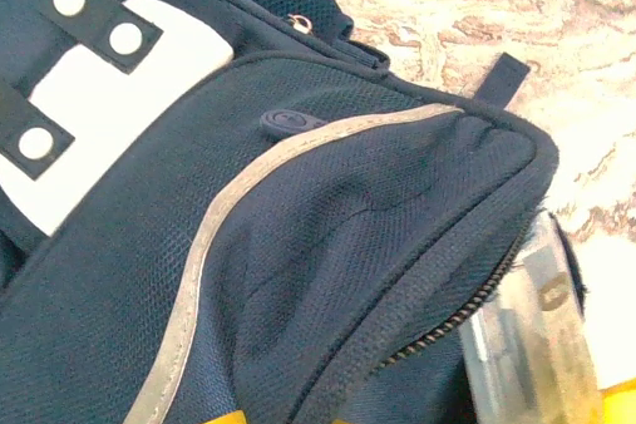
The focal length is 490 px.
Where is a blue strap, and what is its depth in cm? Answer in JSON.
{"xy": [504, 77], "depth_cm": 36.4}
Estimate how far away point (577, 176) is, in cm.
35.8
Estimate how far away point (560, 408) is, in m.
0.14
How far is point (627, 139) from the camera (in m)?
0.37
